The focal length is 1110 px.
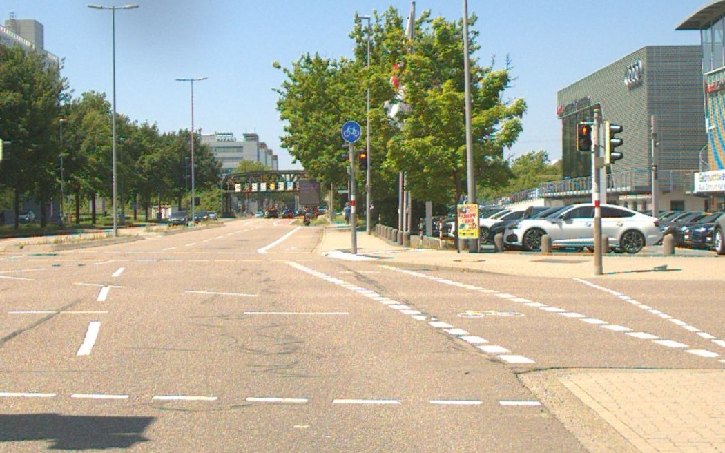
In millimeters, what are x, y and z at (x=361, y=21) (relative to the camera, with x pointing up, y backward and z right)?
(11558, -65775, -82)

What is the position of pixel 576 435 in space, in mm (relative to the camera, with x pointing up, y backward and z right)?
(-1288, -7276, 1386)

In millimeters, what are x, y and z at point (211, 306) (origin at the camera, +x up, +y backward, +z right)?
(-1078, -15751, -2132)

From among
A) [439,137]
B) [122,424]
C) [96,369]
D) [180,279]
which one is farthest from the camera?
[439,137]

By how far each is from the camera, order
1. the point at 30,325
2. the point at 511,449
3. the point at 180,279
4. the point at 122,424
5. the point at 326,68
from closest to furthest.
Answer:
the point at 511,449, the point at 122,424, the point at 30,325, the point at 180,279, the point at 326,68

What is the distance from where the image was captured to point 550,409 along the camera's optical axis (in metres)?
8.14

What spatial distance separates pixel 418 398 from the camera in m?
8.62

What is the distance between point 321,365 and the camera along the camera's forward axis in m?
10.2

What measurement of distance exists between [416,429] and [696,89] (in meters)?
72.5

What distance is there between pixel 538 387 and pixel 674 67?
70.4m

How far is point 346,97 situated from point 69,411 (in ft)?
184

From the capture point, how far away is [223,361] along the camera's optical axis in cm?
1062

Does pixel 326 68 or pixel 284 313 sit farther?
pixel 326 68

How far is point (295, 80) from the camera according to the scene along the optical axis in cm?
6545

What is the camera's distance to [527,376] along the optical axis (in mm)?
9644

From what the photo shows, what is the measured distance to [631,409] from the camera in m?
8.11

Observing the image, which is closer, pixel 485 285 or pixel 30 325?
pixel 30 325

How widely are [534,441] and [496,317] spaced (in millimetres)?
7305

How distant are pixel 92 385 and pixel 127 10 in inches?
1723

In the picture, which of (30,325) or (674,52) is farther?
(674,52)

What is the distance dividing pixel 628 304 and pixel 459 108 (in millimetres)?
19151

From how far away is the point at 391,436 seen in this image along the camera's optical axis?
732cm

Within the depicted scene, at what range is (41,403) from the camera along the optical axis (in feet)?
27.0
